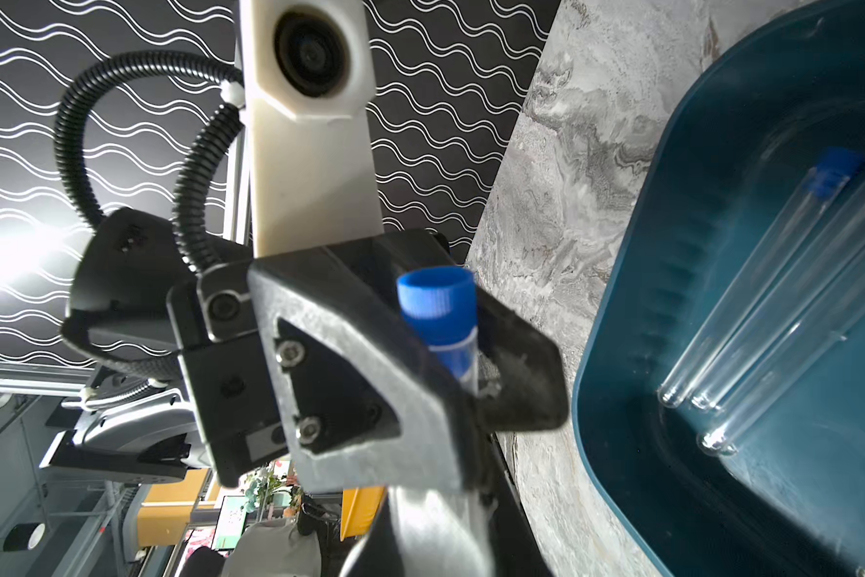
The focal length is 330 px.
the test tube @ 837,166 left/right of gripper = right
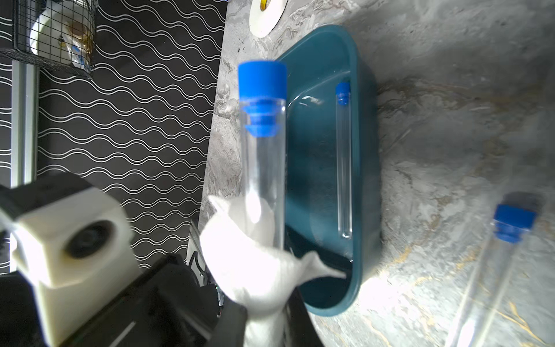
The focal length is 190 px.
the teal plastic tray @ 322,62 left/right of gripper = right
